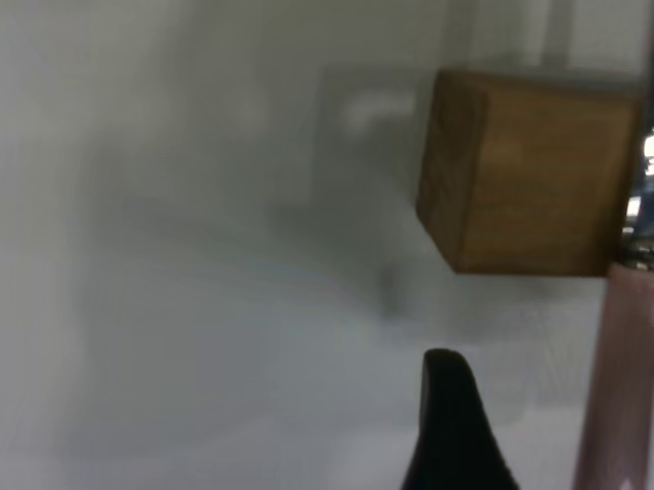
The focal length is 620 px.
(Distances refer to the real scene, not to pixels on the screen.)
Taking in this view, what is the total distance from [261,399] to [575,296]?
88 mm

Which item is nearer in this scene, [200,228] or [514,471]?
[200,228]

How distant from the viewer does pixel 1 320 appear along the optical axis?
0.498ft

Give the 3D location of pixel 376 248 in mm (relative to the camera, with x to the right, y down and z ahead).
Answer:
(11, -1, 156)

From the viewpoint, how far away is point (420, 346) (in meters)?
0.17

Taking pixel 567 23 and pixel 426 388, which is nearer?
pixel 426 388

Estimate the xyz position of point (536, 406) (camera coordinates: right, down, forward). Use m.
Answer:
(0.057, 0.044, 0.178)

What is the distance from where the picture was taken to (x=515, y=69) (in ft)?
0.47

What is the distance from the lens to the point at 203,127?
0.462 ft

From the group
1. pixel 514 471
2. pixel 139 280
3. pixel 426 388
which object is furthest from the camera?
pixel 514 471

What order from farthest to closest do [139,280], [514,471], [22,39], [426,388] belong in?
1. [514,471]
2. [139,280]
3. [22,39]
4. [426,388]

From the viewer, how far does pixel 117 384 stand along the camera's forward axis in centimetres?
16.1

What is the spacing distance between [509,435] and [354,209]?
0.08m

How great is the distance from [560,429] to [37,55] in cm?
16.5

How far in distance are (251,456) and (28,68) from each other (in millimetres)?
112

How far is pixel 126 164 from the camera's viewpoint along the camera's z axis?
0.14 m

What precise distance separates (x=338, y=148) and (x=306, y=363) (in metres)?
0.06

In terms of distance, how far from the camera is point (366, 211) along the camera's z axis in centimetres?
15.2

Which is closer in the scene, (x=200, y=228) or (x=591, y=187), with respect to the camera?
(x=591, y=187)

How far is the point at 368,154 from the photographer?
147mm

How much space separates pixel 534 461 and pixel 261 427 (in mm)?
81

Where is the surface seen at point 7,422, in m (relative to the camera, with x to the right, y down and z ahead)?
(-0.084, 0.044, 0.162)

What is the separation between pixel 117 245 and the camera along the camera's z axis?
148 mm
